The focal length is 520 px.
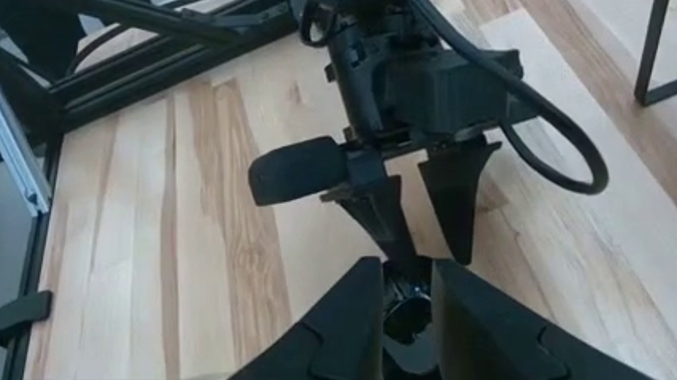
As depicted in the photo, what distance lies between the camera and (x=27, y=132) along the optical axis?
1.820ft

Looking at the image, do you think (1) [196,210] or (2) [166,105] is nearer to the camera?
(1) [196,210]

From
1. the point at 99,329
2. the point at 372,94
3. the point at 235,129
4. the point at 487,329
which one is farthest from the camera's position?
the point at 235,129

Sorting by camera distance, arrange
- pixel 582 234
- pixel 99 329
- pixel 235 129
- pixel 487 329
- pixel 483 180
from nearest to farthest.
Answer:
1. pixel 487 329
2. pixel 582 234
3. pixel 483 180
4. pixel 99 329
5. pixel 235 129

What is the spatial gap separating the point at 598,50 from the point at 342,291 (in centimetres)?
39.6

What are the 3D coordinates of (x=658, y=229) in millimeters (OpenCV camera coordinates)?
(198, 25, 311)

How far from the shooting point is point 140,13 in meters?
0.491

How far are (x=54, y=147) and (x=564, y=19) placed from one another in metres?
0.528

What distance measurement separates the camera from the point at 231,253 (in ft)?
1.364

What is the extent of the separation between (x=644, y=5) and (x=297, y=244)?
1.112 ft

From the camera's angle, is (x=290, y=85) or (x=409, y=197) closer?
(x=409, y=197)

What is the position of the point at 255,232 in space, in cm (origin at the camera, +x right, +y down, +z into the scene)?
(-6.6, 3.4, 41.9)

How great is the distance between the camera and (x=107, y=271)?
45.0 centimetres

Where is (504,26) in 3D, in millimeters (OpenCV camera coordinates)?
(146, -144, 450)

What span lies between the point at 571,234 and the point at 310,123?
0.238 metres

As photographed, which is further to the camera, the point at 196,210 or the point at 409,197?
the point at 196,210

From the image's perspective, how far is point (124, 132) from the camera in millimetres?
549

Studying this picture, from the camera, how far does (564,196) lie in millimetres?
345

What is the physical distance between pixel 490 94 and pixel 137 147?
0.397 m

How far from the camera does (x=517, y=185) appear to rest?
0.362 meters

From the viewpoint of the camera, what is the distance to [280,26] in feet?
1.775

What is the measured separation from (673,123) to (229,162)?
352 mm

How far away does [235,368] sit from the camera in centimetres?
36.0
